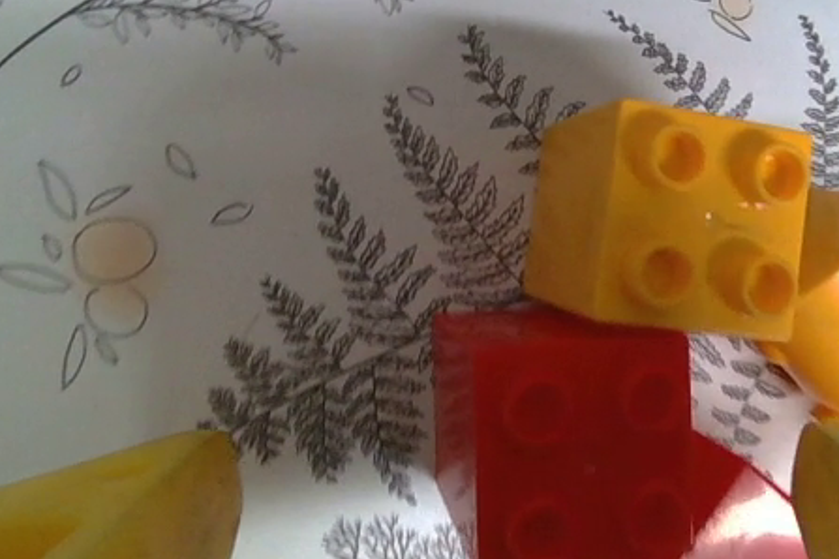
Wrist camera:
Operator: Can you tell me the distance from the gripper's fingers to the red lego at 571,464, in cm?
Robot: 0.9 centimeters
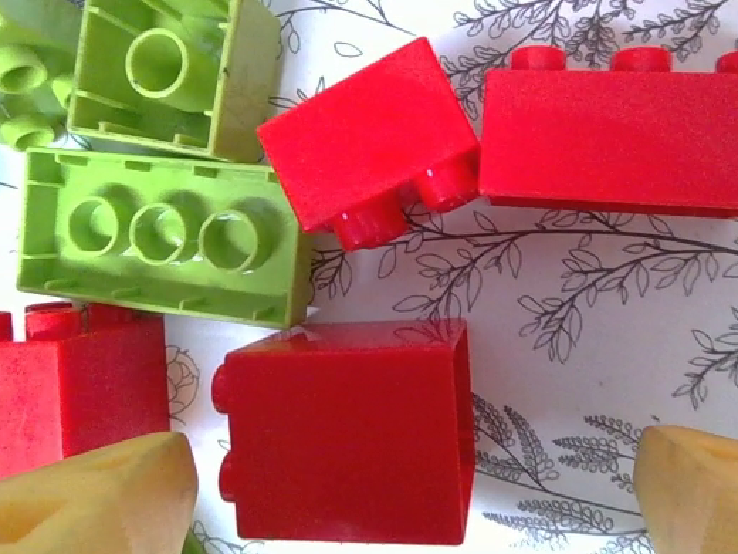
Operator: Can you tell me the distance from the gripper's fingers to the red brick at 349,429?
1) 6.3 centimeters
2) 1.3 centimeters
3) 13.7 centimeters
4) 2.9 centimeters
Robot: 2
